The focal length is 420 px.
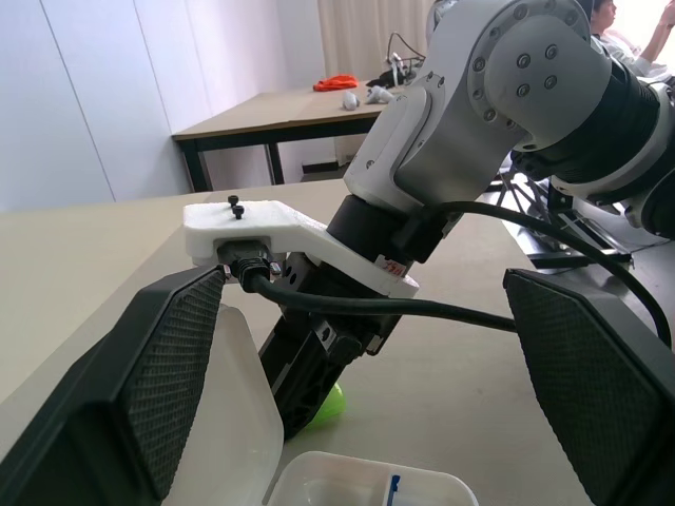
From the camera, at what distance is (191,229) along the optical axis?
0.159m

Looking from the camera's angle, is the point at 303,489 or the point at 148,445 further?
the point at 303,489

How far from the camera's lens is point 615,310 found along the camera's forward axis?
0.070 meters

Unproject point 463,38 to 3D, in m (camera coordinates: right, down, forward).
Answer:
(0.052, -0.088, 0.169)

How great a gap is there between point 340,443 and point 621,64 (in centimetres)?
22.8

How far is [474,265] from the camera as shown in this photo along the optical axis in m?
0.383

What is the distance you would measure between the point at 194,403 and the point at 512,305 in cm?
7.5

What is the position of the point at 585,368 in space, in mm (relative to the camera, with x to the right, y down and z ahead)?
(42, 19, 69)

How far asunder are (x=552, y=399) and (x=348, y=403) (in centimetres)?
17.5

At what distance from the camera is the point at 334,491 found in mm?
185

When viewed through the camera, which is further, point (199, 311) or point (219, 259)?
point (219, 259)

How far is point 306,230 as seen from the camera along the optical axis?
17.3 cm

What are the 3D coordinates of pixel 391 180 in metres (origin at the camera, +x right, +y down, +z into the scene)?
(0.024, -0.032, 0.181)

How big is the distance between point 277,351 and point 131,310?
151 mm

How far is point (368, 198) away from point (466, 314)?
0.220ft

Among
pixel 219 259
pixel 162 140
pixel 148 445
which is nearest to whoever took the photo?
pixel 148 445

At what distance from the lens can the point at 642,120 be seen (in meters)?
0.193

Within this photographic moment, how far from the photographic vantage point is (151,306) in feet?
0.232

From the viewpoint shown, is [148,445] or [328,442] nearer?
[148,445]

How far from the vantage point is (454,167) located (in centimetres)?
18.2

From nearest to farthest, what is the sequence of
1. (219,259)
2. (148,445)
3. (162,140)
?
1. (148,445)
2. (219,259)
3. (162,140)

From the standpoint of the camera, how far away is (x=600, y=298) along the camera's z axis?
73 mm

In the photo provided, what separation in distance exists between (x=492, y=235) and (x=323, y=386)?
0.967 feet
